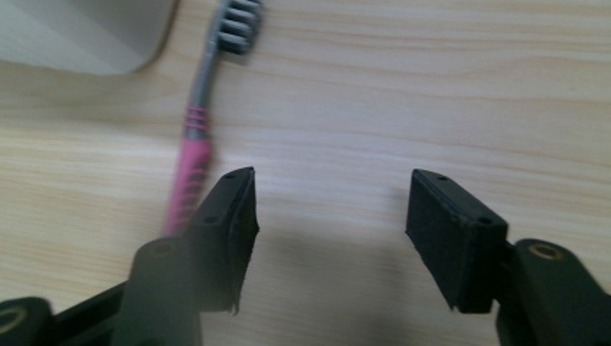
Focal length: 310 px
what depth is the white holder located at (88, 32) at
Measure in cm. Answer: 10.8
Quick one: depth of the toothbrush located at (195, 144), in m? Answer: 0.123
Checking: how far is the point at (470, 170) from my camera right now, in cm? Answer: 11.9
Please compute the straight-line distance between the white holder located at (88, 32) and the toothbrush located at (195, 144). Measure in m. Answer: 0.052
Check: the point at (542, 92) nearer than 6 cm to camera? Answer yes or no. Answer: no
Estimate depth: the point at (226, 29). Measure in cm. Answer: 13.1
